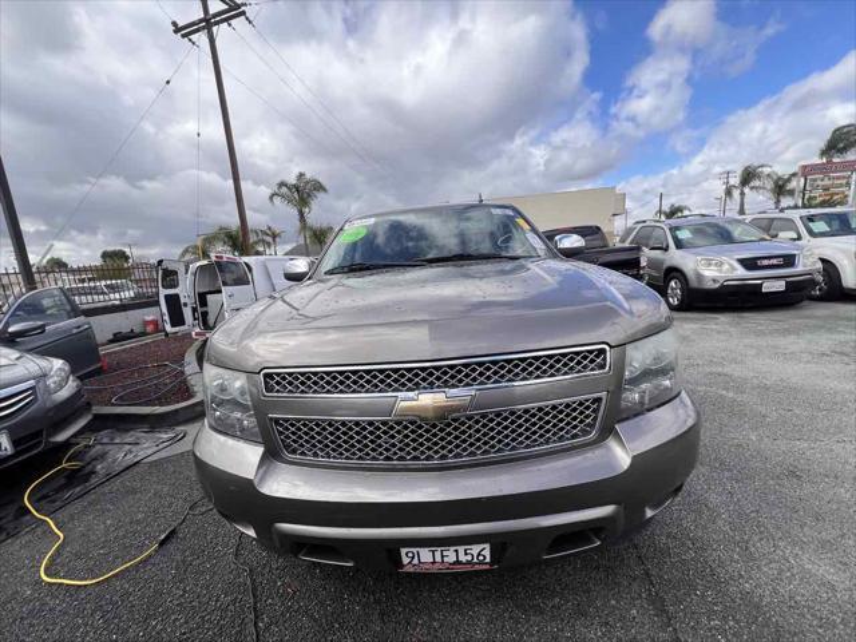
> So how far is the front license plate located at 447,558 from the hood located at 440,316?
From the front license plate located at 447,558 to the hood located at 440,316 it is 2.8 ft.
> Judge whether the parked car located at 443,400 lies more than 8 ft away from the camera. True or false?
false
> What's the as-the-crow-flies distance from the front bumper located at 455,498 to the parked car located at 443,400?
A straight line from the front bumper located at 455,498 to the parked car located at 443,400 would be 1.1 ft long.
